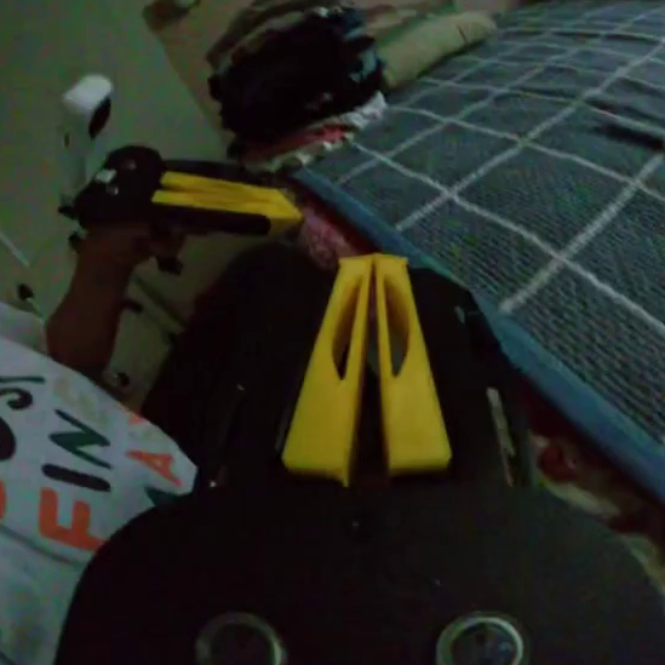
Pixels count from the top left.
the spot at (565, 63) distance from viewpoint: 51.8 centimetres
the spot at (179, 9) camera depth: 77.2 centimetres
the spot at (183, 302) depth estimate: 149.8 centimetres
